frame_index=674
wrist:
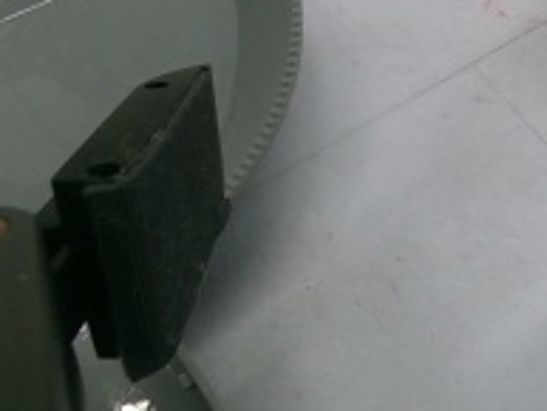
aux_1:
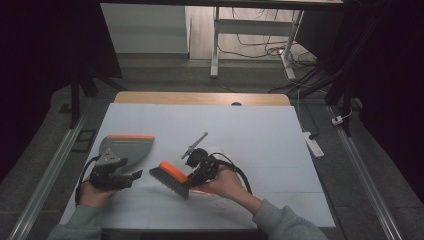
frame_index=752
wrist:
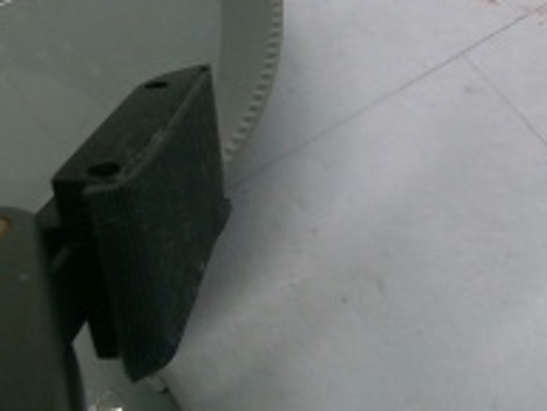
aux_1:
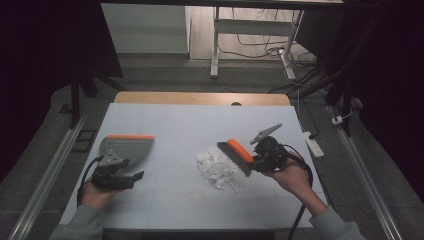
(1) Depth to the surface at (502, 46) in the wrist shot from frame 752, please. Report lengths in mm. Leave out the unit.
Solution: 175
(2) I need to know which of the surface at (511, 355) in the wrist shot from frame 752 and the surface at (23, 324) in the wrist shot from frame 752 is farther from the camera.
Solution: surface at (511, 355) in the wrist shot from frame 752
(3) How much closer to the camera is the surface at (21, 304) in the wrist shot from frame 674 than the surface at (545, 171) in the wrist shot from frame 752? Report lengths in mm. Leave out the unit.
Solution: 87
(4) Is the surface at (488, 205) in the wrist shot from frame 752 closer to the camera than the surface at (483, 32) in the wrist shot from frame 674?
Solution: Yes
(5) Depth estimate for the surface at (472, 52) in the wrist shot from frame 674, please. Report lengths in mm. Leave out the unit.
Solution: 181
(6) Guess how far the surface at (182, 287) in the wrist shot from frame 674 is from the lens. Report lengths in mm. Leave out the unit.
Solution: 94
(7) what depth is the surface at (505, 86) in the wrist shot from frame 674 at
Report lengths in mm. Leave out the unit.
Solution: 175
